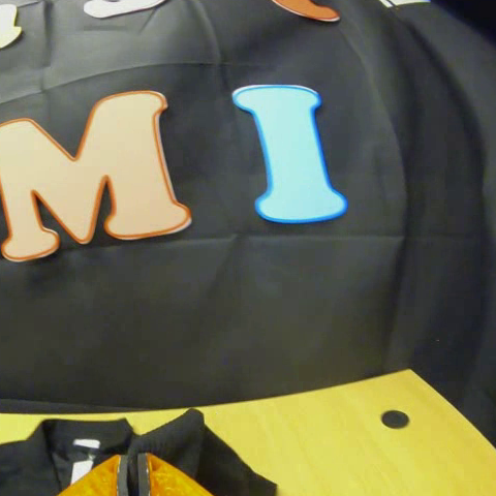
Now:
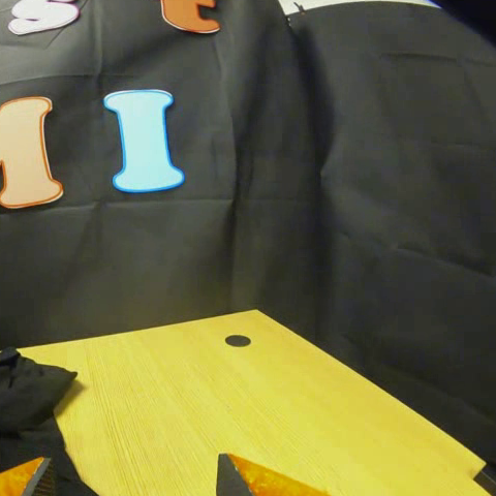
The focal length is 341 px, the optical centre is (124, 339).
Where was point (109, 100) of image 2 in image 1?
[239, 97]
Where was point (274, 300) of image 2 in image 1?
[430, 360]
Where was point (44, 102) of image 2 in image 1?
[155, 98]
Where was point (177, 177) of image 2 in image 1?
[338, 204]
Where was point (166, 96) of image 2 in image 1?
[311, 94]
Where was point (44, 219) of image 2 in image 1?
[166, 255]
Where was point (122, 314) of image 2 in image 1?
[263, 379]
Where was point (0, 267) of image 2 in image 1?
[113, 314]
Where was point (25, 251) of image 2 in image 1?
[145, 296]
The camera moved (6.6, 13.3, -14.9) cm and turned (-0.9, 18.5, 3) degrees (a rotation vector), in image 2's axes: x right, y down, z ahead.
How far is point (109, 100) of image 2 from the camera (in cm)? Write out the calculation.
Match in image 1: (239, 97)
Lens distortion: too large to triangulate
Depth by eye ≈ 58.9 cm
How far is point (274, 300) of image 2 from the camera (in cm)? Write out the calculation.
Match in image 1: (430, 360)
Lens distortion: too large to triangulate
Depth by eye ≈ 84.9 cm
